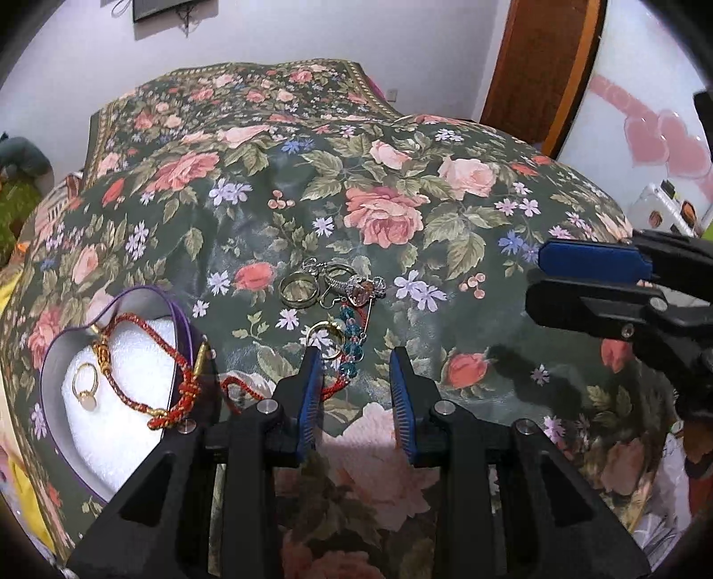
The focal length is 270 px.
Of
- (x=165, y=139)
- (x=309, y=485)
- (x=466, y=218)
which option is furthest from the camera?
(x=165, y=139)

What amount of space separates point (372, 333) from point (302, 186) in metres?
0.114

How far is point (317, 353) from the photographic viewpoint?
0.112 m

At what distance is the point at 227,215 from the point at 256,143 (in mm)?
79

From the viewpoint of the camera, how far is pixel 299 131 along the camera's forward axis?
0.210m

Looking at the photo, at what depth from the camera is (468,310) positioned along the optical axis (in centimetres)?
13.2

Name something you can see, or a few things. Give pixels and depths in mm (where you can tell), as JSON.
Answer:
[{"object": "heart-shaped box", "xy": [53, 356]}, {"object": "bed", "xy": [401, 177], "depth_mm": 193}, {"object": "loose jewelry", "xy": [332, 299], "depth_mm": 144}]

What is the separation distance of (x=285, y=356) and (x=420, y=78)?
197.8cm

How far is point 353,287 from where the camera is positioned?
0.489ft

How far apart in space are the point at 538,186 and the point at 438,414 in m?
0.164

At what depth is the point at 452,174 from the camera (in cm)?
17.8

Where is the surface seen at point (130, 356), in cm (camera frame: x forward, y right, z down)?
(8.5, -9.8, 3.0)

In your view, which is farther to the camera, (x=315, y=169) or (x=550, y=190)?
(x=315, y=169)

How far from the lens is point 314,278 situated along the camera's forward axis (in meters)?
0.151

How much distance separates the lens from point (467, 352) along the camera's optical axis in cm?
12.3

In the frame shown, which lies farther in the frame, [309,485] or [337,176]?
[337,176]

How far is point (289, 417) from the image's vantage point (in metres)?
0.074

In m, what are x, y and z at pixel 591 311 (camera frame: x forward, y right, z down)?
(0.061, 0.071, 0.007)
